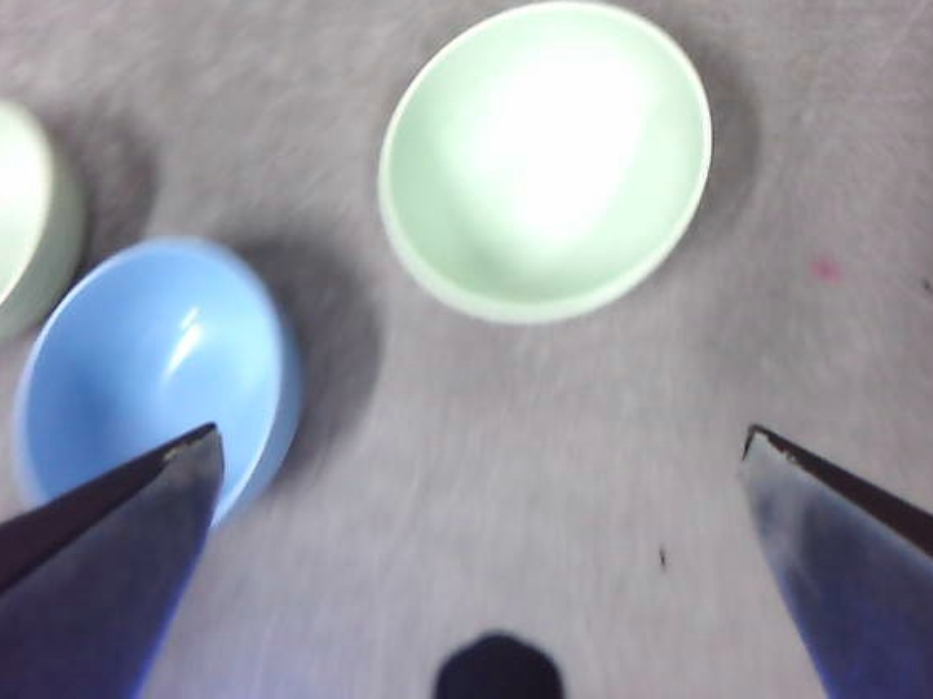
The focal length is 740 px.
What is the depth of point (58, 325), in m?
0.360
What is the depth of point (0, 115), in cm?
40.4
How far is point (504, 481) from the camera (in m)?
0.329
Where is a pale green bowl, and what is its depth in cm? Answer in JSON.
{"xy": [546, 151], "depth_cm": 36.0}
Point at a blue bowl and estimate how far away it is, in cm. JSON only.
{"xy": [169, 342], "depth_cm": 38.7}
